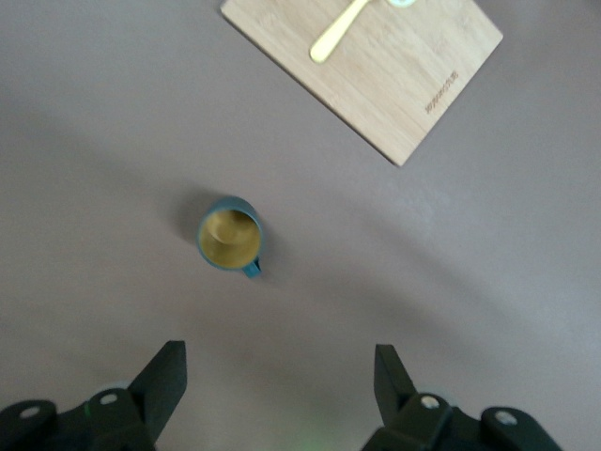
Query: To reach the cup in this image, which way should the handle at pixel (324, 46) go vertically?
[A] down
[B] up
Result: A
Query: Horizontally in the image, is the cup on the left or the right of the handle?
[A] left
[B] right
Result: A
